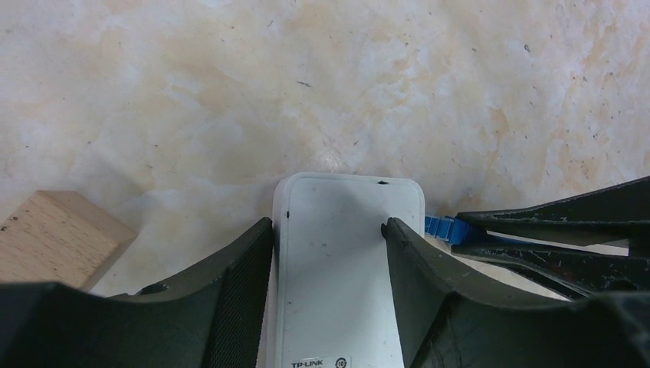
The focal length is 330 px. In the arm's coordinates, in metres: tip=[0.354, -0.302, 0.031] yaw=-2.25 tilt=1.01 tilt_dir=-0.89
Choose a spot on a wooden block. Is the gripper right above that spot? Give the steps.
Wooden block: pixel (64, 241)
Spot straight below the gripper: (330, 227)
Offset right in the image ≈ -0.095 m
Offset up in the image ≈ -0.005 m
Image right, in the arm's axes = (cos(yaw), sin(yaw)) = (cos(-2.25), sin(-2.25)) = (-0.628, -0.778)
Image up, in the arm's axes = (-sin(yaw), cos(yaw)) = (0.778, -0.628)
Move = offset right · image right + offset up · image up = -0.095 · (-0.628, -0.778) + (-0.005) · (0.778, -0.628) = (0.056, 0.077) m
New position = tip + move = (0.354, -0.302) + (0.056, 0.077) = (0.410, -0.225) m
Distance to move = √(0.056² + 0.077²) = 0.095 m
Lined up (within 0.02 m)? 0.095 ≥ 0.02, so no
